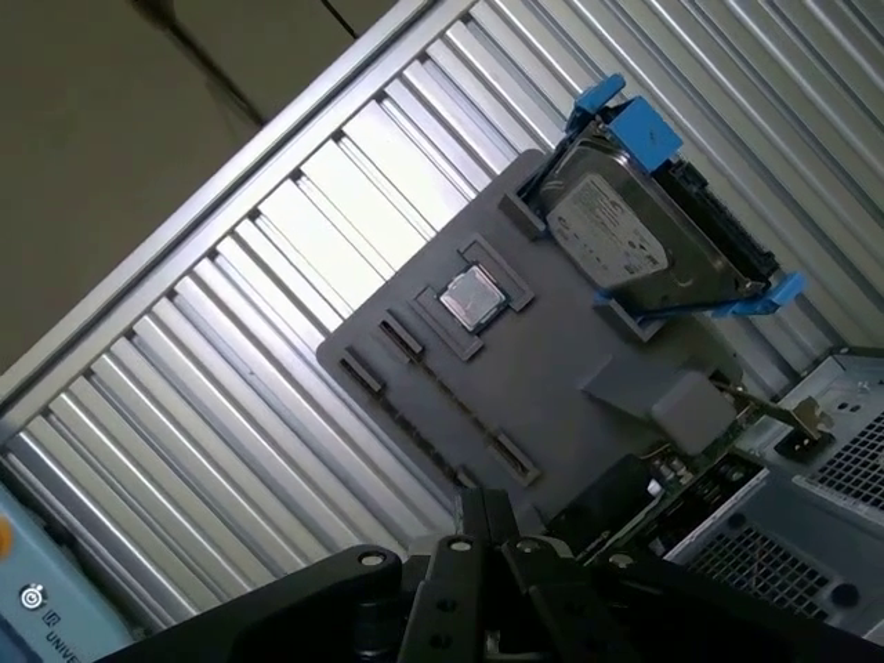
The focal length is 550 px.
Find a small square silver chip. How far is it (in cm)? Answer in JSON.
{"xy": [474, 297], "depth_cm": 35.5}
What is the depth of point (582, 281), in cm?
36.6
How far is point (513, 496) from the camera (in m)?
0.370
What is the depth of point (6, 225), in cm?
114.0
